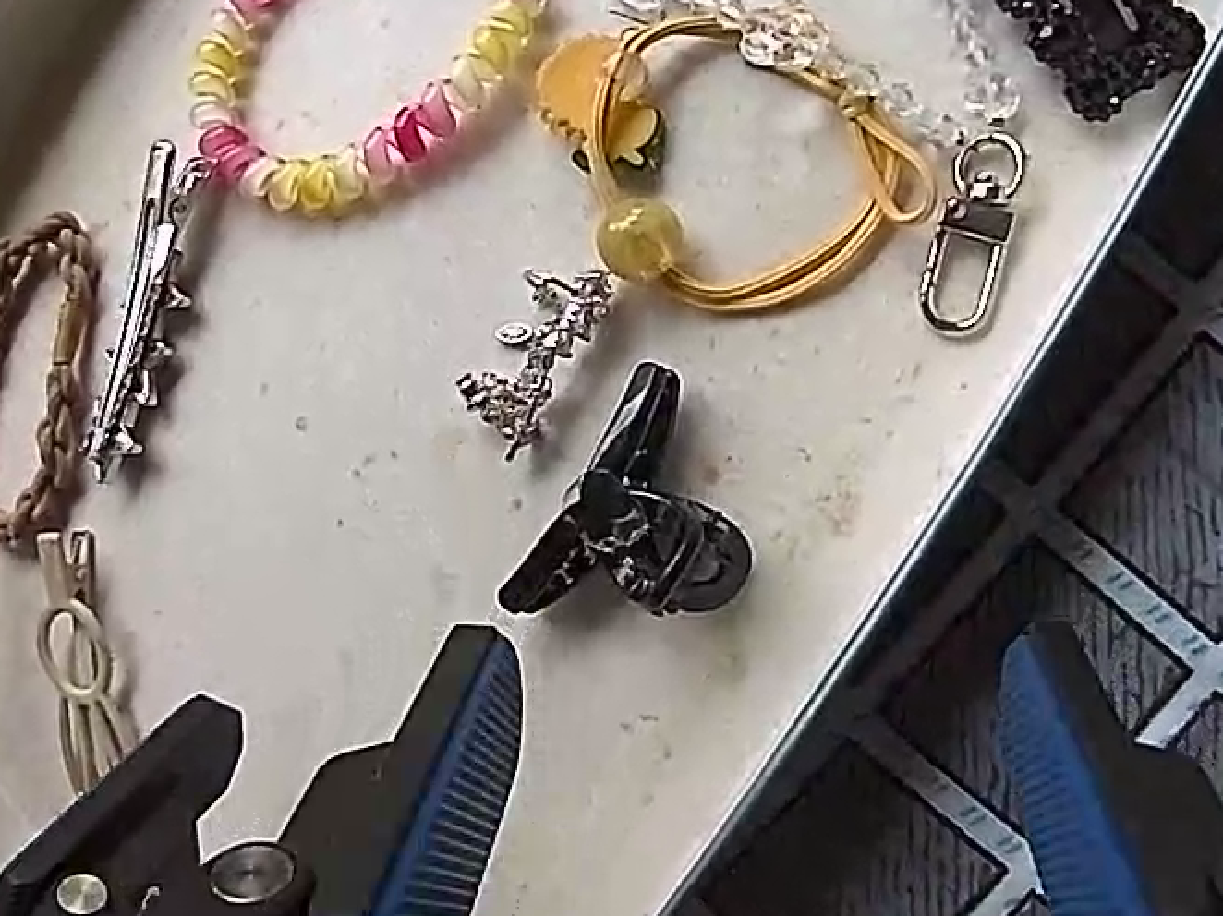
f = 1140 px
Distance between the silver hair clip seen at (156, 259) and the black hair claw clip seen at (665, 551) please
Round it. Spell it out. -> eleven centimetres
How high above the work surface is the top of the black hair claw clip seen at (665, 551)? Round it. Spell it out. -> two centimetres
